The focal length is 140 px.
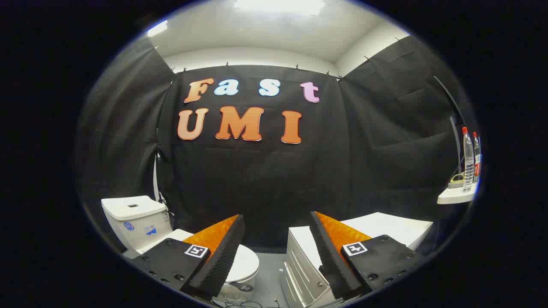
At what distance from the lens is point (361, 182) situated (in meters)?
1.158

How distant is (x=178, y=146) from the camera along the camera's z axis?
1069 millimetres

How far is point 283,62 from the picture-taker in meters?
1.326

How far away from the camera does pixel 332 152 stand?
4.020 feet

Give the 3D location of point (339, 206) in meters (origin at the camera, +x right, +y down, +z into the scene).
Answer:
(0.605, 0.530, 1.227)

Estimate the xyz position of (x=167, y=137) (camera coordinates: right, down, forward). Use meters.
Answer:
(-1.091, -0.246, 1.049)

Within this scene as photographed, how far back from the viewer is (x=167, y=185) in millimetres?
1109

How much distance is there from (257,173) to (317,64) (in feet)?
5.777

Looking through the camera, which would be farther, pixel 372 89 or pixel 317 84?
pixel 317 84

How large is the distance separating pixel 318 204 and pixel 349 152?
652 millimetres

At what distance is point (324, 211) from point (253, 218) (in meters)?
0.656

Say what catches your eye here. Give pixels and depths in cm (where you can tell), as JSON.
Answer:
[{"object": "toilet", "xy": [141, 222]}, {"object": "white cabinet", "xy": [385, 228], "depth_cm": 44.9}]

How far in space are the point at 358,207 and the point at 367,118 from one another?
1.001m

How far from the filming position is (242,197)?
110.7cm

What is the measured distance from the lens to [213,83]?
1.104 meters

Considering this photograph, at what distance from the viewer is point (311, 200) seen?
1178 millimetres
